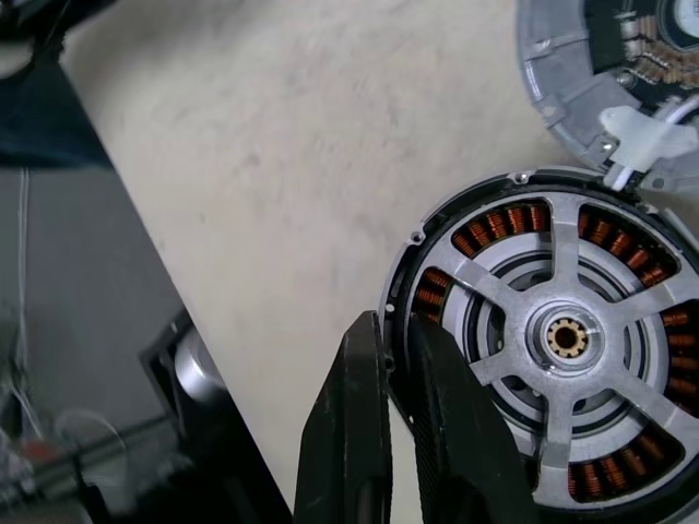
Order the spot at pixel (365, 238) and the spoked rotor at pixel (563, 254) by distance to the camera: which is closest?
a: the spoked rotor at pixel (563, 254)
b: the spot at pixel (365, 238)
a

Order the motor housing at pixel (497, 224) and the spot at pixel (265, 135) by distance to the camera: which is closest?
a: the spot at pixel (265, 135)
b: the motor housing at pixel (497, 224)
b

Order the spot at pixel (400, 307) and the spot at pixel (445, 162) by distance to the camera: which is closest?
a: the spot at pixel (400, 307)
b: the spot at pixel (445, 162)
a

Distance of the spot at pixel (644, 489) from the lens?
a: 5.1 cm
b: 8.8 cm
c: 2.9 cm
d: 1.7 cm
b

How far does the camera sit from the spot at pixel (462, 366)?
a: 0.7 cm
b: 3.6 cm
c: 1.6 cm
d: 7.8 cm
d

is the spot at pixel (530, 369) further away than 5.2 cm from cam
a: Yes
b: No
a

